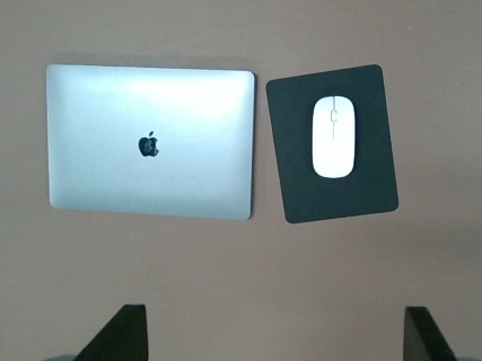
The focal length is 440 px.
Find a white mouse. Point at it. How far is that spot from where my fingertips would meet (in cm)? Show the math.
Where the fingertips would meet: pixel (275, 329), depth ≈ 16.4 cm
White mouse: pixel (333, 122), depth ≈ 60.0 cm
Forward = object depth − fingertip depth = 60.0 − 16.4 = 43.6 cm
Right of the fingertips ≈ 5.3 cm
Down from the fingertips ≈ -11.9 cm
Straight-line distance = √(forward² + right² + down²) = √(43.6² + 5.3² + (-11.9)²) = 45.5 cm
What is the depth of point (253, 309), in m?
0.657
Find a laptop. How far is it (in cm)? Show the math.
Position in the image: (147, 141)
Edge pixels: (47, 138), (252, 145)
Apparent size = √((252 − 47)² + (145 − 138)²) = 205 px
True size ≈ 30.3 cm
Depth = focal length × true size ÷ apparent size = 440 × 30.3 ÷ 205 = 65.0 cm
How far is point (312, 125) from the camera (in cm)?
61.9
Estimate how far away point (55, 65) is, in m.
0.624
